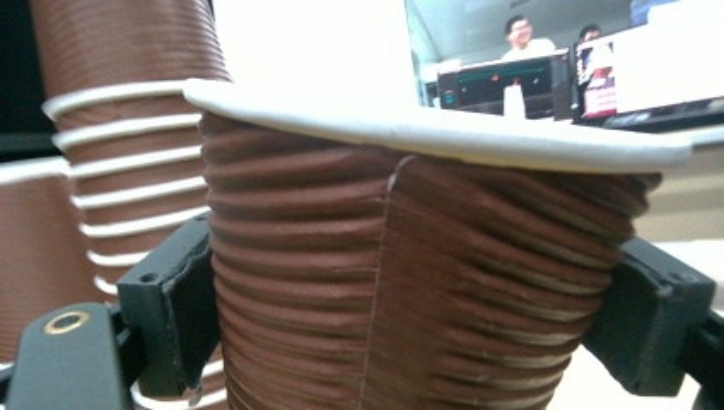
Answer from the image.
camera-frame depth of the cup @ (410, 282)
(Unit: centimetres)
5.4
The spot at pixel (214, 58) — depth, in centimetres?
17.9
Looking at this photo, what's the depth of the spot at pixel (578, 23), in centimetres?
168.3
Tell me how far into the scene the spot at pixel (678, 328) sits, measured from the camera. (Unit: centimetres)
6.5
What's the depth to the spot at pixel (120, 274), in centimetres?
16.6
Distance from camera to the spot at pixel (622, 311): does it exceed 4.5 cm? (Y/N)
Y
